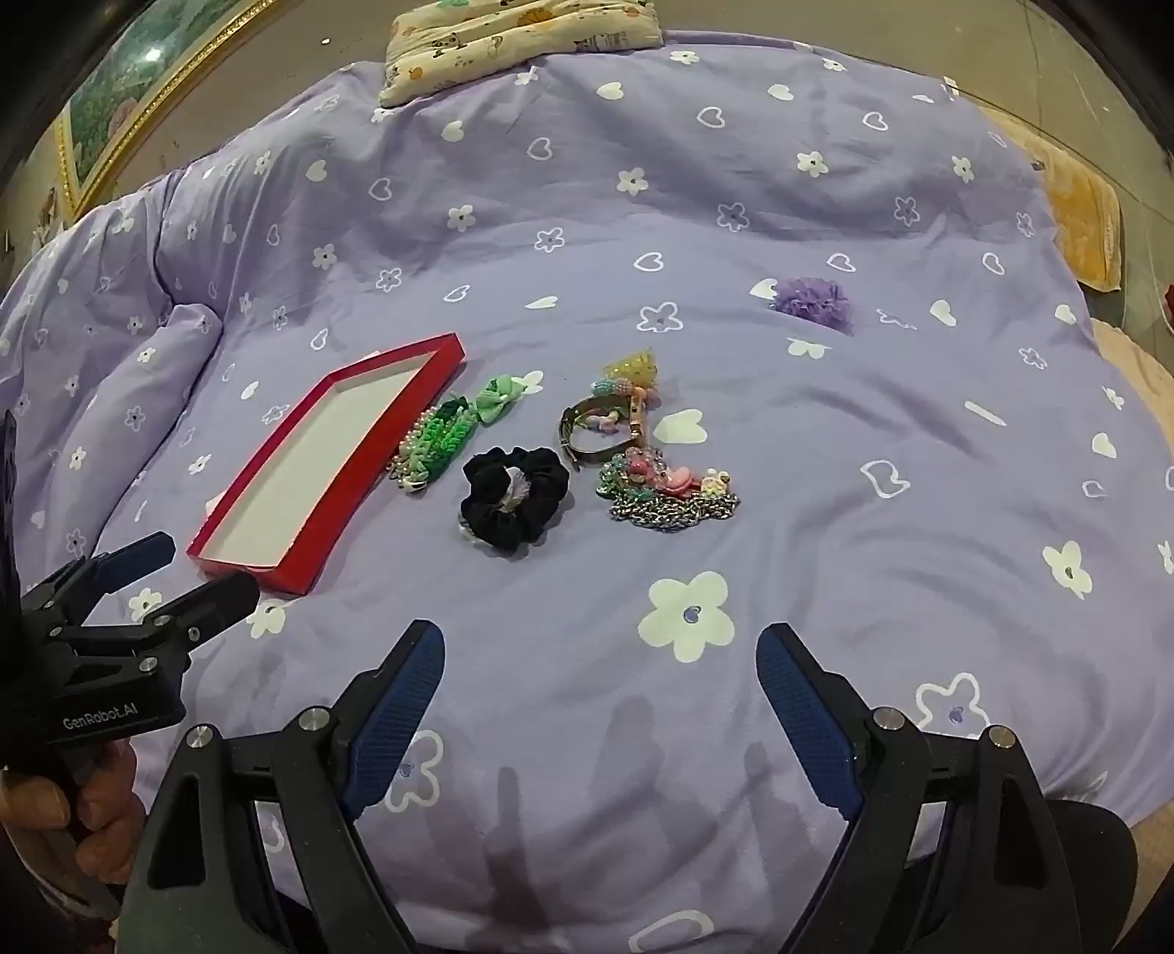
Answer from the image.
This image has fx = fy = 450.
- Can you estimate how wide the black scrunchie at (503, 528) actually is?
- 5.4 cm
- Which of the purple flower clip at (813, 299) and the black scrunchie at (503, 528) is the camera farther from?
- The purple flower clip
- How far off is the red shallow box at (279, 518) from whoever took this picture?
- 32.5 cm
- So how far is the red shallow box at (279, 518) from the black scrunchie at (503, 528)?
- 25.1 cm
